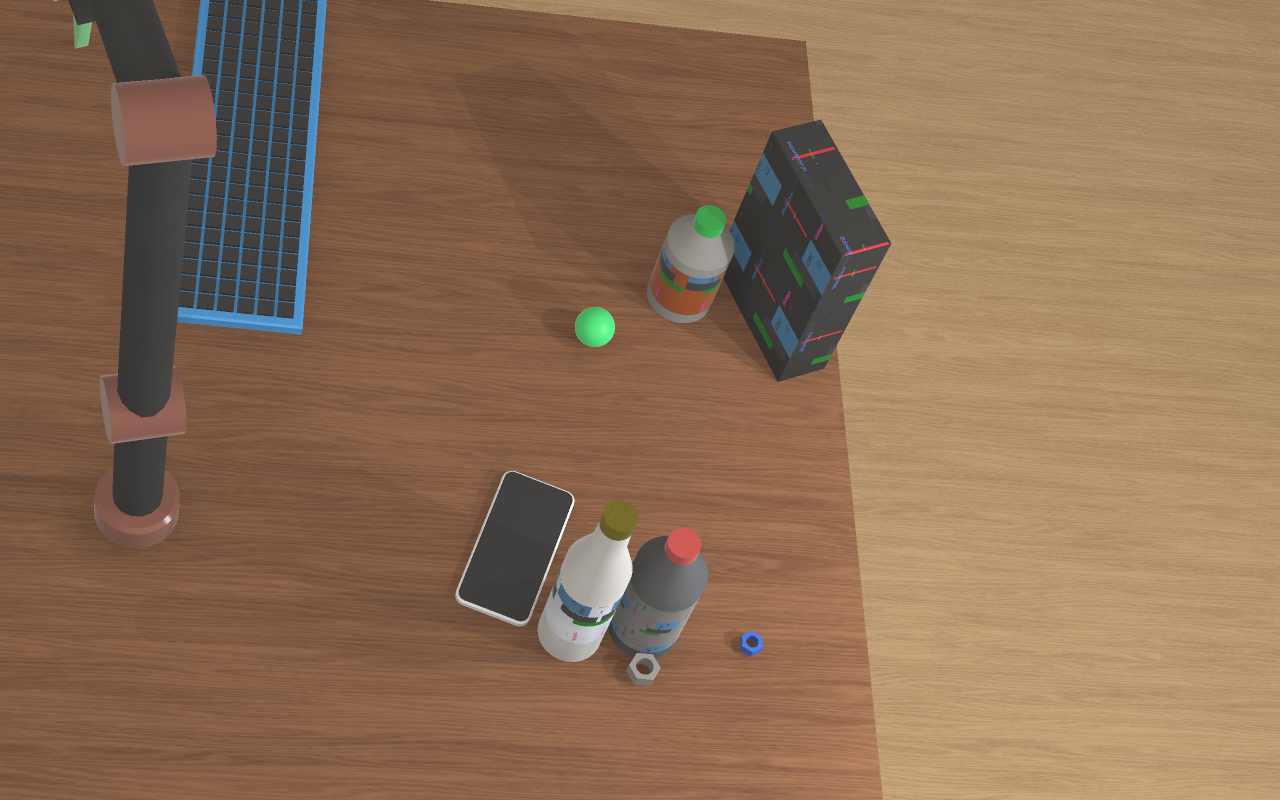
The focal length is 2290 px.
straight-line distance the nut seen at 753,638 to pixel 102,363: 0.66 meters
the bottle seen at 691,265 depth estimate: 2.23 meters
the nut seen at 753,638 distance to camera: 2.14 meters
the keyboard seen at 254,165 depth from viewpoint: 2.28 meters
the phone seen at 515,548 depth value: 2.13 meters
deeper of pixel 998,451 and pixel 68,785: pixel 998,451
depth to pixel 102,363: 2.15 meters
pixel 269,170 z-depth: 2.28 meters
